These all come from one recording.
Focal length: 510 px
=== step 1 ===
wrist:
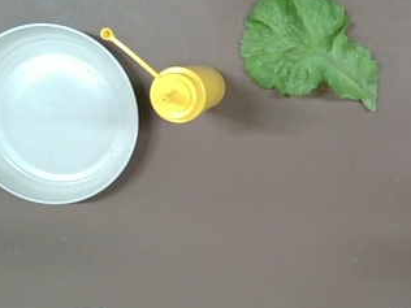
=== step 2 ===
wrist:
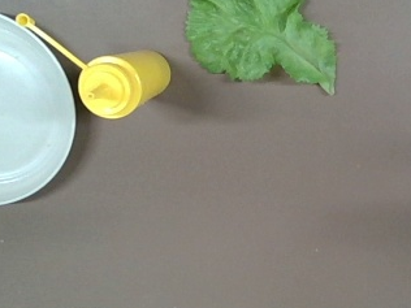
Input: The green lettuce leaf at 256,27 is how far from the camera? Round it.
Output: 50 centimeters from the camera.
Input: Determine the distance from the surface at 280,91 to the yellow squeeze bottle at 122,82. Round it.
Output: Close to 19 centimeters.
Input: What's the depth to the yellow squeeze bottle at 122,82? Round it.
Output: Roughly 38 centimeters.
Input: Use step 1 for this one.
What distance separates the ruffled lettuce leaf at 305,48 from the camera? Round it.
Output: That's 53 centimeters.
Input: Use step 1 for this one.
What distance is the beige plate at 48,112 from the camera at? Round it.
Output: I'd say 60 centimeters.
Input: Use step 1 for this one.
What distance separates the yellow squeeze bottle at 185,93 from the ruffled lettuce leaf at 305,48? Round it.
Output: Looks like 18 centimeters.
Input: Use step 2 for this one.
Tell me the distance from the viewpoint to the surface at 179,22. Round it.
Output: 52 centimeters from the camera.
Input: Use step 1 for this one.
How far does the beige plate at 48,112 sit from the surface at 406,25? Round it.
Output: About 41 centimeters.
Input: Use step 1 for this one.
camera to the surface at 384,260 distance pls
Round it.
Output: That's 57 centimeters.
